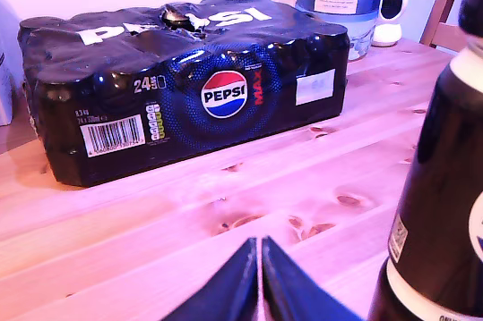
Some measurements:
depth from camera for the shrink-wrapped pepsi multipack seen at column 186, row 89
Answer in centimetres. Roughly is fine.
around 44 centimetres
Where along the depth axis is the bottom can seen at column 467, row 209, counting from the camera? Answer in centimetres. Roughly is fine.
around 15 centimetres
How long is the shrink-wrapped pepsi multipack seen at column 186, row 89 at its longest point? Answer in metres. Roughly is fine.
around 0.38 metres
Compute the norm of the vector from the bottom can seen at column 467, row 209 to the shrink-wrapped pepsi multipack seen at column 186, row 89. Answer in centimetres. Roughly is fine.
around 34 centimetres
